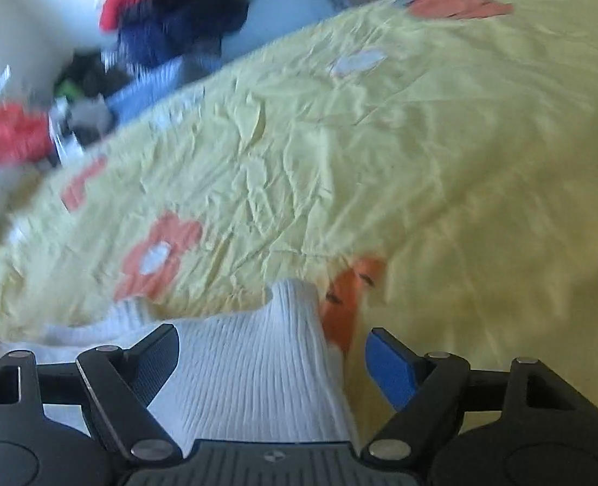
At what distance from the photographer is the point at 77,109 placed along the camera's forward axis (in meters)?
0.770

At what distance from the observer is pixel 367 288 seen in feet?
0.664

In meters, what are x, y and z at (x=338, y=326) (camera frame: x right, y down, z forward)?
(0.020, 0.041, 0.195)

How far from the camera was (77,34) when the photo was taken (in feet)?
7.105

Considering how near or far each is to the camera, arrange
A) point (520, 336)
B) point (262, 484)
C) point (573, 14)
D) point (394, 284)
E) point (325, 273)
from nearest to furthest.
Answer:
point (262, 484) < point (520, 336) < point (394, 284) < point (325, 273) < point (573, 14)

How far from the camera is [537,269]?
0.530 ft

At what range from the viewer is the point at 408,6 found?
419 mm

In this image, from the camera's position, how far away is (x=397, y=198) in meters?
0.233

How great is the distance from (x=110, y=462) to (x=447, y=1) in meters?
0.499

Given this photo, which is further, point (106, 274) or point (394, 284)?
point (106, 274)

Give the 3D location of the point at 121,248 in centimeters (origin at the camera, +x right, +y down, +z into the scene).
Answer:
(-17.5, 0.5, 37.2)

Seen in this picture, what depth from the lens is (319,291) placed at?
21.8 centimetres

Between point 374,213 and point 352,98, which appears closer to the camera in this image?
point 374,213

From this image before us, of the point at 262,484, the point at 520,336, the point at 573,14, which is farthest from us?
the point at 573,14

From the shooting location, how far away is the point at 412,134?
0.263m

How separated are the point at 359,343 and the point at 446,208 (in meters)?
0.088

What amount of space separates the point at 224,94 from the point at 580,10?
1.409 feet

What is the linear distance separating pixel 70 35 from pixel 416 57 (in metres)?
2.774

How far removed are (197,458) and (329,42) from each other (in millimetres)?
482

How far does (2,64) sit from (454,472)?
2.917 meters

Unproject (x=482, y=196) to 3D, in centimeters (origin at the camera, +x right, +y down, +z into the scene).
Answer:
(10.0, -2.5, 20.4)

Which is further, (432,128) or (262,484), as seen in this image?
(432,128)

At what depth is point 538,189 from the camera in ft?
0.615
